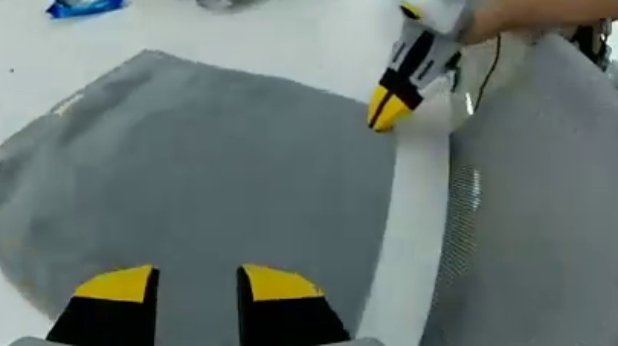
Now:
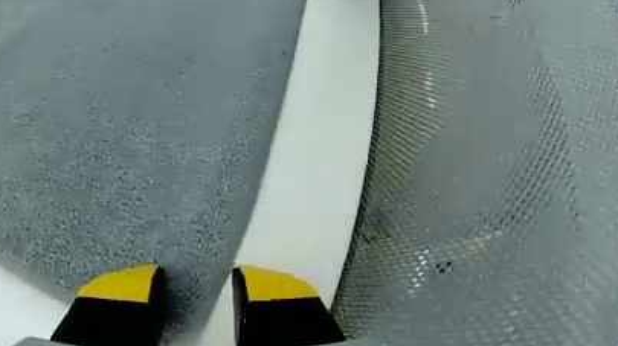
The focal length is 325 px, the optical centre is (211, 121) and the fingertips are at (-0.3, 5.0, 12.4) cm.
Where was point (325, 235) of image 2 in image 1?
out of view
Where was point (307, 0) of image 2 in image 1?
[394, 170]
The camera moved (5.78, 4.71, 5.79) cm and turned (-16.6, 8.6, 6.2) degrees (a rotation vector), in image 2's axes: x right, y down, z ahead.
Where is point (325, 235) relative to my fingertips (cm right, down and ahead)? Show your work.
Match in image 1: out of view, so can't triangulate
Estimated depth ≈ 13.4 cm
Right of the camera ≈ 5.2 cm
Down from the camera ≈ 5.2 cm
Offset = (right, down, depth) − fingertips = (5.2, 5.2, 13.4) − (-0.3, 5.0, 12.4) = (5.5, 0.2, 1.0) cm
Between the fingers? no
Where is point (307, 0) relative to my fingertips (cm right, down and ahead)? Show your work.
Match in image 1: (394, 170)
Lens distortion: too large to triangulate
Estimated depth ≈ 24.4 cm
Right of the camera ≈ 7.9 cm
Down from the camera ≈ -9.8 cm
Offset = (right, down, depth) − fingertips = (7.9, -9.8, 24.4) − (-0.3, 5.0, 12.4) = (8.2, -14.8, 12.0) cm
Between the fingers? no
